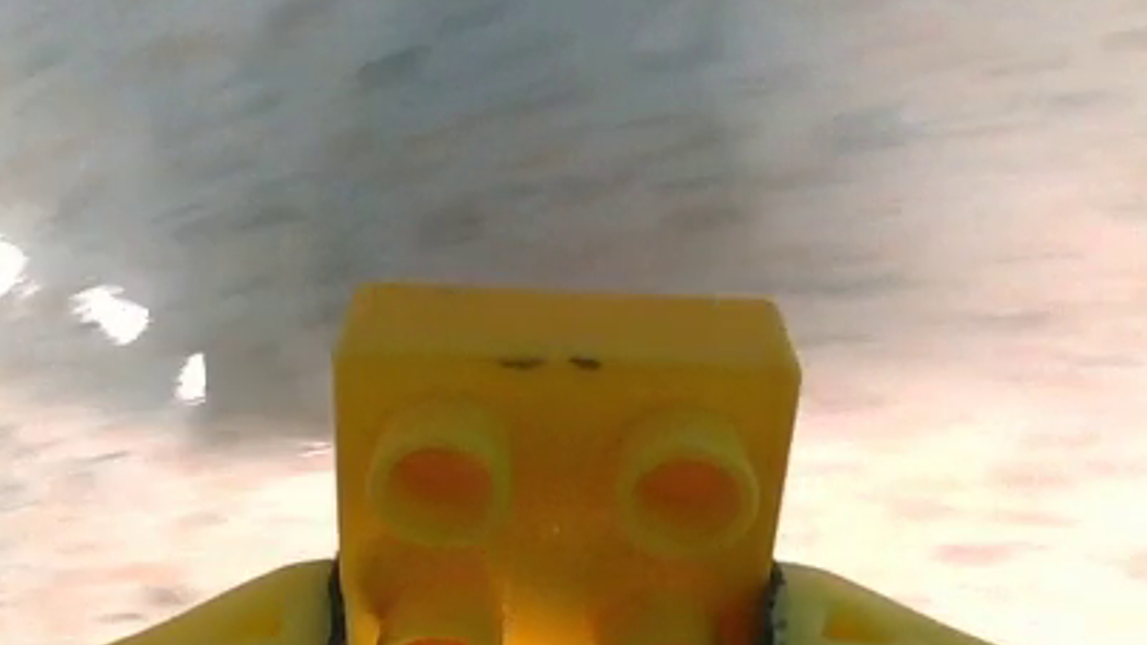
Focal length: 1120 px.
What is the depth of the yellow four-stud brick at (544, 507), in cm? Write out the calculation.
Physical size ≈ 3.1 cm
Edge pixels: (338, 500), (777, 517)
Size in pixels = √((777 - 338)² + (517 - 500)²) = 439 px
Depth = focal length · physical size / size in pixels = 1120 · 3.1 / 439 = 7.9 cm
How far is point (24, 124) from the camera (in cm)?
9.4
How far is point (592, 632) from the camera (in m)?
0.08
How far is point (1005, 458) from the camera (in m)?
0.12
